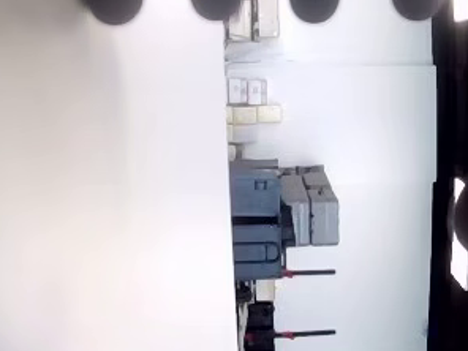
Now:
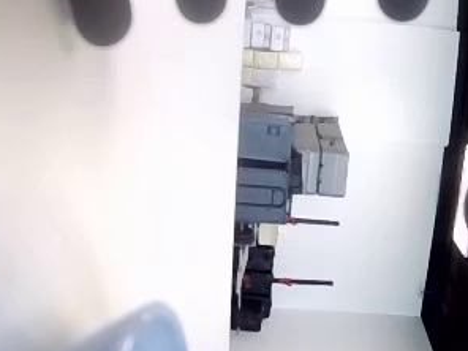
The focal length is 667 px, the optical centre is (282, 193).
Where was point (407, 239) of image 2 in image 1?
[405, 279]
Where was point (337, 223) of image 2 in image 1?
[333, 271]
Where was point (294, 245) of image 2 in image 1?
[293, 298]
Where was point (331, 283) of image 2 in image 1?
[333, 332]
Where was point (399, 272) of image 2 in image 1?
[400, 313]
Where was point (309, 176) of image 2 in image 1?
[300, 227]
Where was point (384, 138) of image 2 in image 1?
[372, 180]
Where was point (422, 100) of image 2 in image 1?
[406, 138]
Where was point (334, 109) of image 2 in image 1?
[319, 158]
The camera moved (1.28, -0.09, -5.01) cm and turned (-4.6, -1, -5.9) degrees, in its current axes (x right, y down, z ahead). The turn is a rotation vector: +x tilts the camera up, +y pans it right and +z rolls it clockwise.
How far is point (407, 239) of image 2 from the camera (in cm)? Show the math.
Match in image 1: (405, 279)
Lens distortion: small
Without the rotation = (405, 279) rotated by (4.6, 1, 5.9) degrees = (409, 238)
Parallax in x = 409 − 407 = 2 px, too small to triangulate
Depth by eye ≈ 472.1 cm
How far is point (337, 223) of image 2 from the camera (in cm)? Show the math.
Match in image 1: (333, 271)
Lens distortion: small
Without the rotation = (333, 271) rotated by (4.6, 1, 5.9) degrees = (339, 223)
Parallax in x = 339 − 337 = 2 px, too small to triangulate
Depth by eye ≈ 471.2 cm
